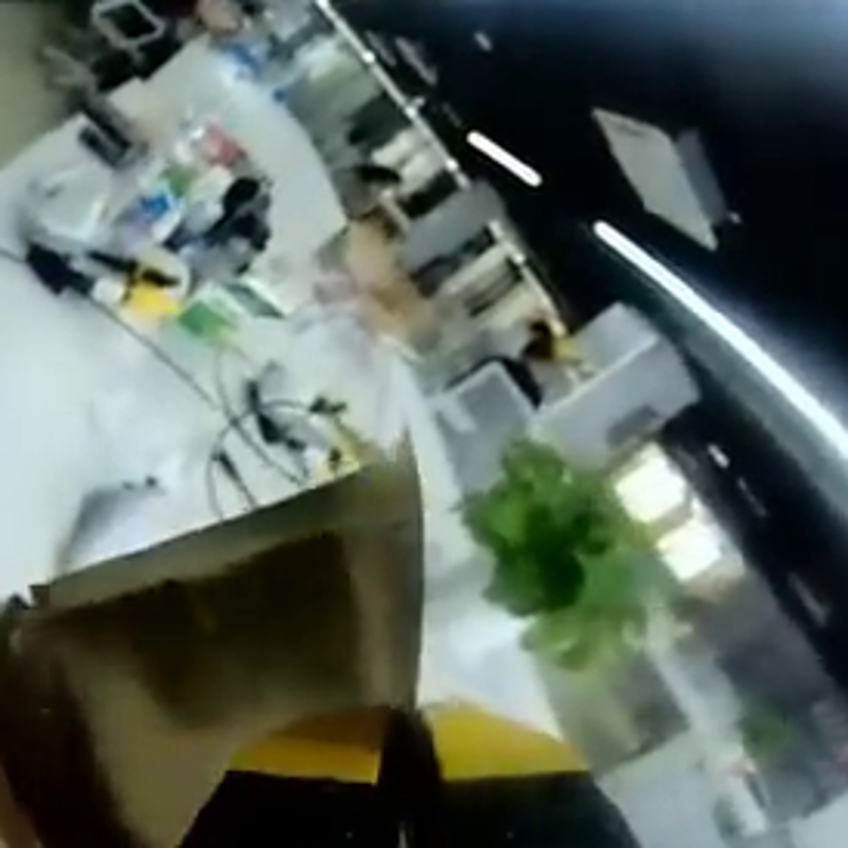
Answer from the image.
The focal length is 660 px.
| width across the green plant at <571, 552> | 22 cm |
| distance camera to the green plant at <571, 552> | 83 cm |
